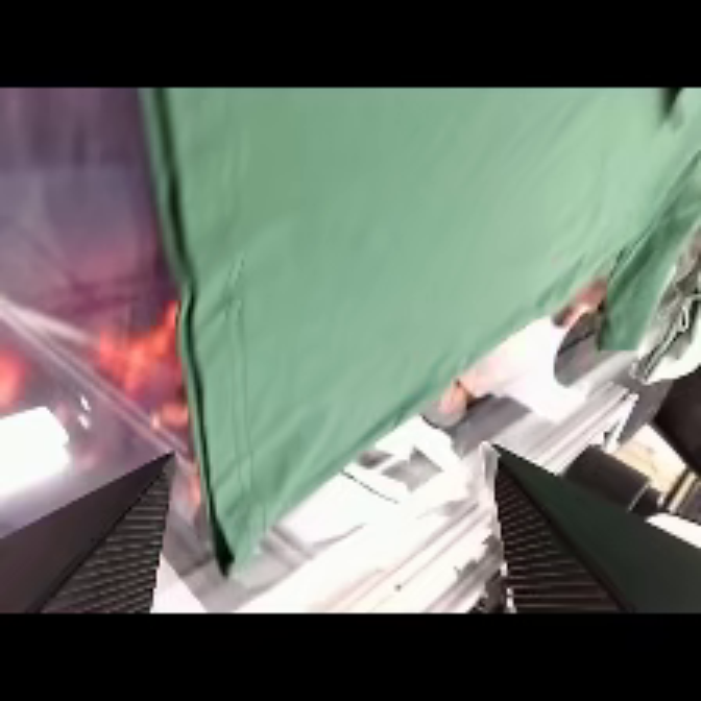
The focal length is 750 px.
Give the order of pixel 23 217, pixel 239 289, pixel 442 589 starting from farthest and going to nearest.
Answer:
pixel 442 589 > pixel 239 289 > pixel 23 217

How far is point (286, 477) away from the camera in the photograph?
39.8cm

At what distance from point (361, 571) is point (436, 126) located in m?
0.304

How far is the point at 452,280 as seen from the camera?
16.92 inches

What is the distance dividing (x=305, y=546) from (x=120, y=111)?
11.31 inches

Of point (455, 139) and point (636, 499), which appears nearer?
point (455, 139)

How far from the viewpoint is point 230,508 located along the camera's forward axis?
370mm

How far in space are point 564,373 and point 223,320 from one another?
18.73 inches

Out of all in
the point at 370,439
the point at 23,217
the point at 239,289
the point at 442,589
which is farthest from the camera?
the point at 442,589

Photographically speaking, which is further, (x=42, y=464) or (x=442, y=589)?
(x=442, y=589)

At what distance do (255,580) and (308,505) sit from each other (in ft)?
0.180

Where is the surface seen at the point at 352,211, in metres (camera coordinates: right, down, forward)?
(0.011, -0.065, 0.324)

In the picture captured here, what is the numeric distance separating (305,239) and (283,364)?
6.3 cm

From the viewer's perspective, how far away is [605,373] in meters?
0.776

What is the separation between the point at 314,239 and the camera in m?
0.315

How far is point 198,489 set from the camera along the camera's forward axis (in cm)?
34.8

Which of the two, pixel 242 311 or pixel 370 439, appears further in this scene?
pixel 370 439

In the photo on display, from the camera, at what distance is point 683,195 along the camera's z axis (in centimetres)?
67.9

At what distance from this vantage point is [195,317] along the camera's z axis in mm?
285

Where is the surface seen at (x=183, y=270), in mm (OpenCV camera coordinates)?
(-51, -33, 268)

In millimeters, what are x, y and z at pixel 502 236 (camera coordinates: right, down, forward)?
(105, -76, 450)

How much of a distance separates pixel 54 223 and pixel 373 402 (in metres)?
0.246

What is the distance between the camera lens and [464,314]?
46.6 cm
